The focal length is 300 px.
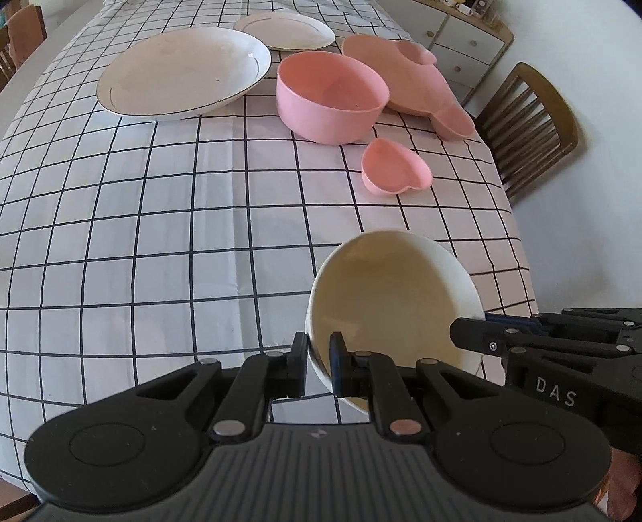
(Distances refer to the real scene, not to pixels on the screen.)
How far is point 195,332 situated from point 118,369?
0.068 metres

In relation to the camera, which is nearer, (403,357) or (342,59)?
(403,357)

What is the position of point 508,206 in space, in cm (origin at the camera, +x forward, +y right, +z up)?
(32.8, 24.8, 8.0)

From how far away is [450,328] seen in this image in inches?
6.80

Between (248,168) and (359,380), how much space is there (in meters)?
0.220

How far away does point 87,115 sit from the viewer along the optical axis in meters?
0.241

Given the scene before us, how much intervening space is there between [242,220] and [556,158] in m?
0.865

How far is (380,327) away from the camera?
0.586 ft

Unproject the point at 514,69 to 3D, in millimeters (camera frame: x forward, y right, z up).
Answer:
(731, 712, 718)

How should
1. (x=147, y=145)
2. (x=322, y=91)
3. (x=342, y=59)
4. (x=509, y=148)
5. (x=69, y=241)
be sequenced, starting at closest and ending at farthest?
(x=69, y=241) → (x=147, y=145) → (x=342, y=59) → (x=322, y=91) → (x=509, y=148)

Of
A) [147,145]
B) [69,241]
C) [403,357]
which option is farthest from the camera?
[147,145]

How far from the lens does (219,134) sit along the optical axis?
26.5cm

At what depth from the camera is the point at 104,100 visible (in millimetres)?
219

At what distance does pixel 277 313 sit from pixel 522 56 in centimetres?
123.8

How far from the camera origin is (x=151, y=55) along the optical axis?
26.8 cm

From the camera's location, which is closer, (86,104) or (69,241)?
(69,241)

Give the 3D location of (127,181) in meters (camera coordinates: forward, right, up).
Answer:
(0.226, -0.173, 0.078)

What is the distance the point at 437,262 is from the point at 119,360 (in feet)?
0.757

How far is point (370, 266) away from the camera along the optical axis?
7.14 inches

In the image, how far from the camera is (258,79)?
0.837 ft

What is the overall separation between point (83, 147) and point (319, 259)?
27.7cm

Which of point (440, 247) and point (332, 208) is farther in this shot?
point (332, 208)

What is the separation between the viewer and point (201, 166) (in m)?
0.248
